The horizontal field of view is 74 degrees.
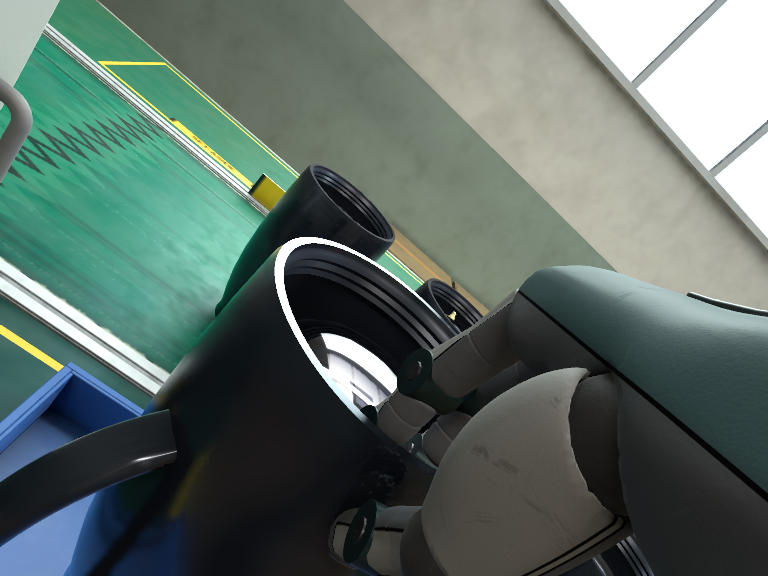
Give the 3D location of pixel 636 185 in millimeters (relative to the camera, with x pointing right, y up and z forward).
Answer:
(1423, 578, 2870)

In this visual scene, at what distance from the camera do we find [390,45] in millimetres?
2641

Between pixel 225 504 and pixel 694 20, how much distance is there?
3162 mm

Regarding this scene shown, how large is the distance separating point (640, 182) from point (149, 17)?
2783 mm

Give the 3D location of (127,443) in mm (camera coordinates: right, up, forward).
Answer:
(-89, -54, 176)

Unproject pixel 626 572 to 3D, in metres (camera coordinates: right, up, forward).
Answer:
(0.215, -0.252, 0.452)

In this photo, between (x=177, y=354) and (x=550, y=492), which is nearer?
(x=550, y=492)

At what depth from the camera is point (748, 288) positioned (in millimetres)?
3085

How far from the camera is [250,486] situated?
162mm

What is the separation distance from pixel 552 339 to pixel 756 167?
3422 mm

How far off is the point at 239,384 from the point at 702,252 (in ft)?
11.297

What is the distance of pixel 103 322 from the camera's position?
19.78 inches

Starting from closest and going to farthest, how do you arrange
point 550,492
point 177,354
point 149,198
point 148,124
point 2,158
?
1. point 550,492
2. point 2,158
3. point 177,354
4. point 149,198
5. point 148,124

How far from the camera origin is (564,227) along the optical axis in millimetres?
2980

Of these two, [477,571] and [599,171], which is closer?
[477,571]

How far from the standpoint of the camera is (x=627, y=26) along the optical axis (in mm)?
2550

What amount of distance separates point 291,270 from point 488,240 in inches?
114.08

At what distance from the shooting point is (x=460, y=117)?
9.065 ft

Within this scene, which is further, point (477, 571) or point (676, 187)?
point (676, 187)

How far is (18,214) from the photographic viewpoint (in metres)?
0.525

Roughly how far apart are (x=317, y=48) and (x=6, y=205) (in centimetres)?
243.3

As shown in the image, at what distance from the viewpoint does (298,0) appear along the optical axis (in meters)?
2.574

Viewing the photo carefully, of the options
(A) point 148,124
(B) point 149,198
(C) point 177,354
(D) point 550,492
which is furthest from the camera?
(A) point 148,124
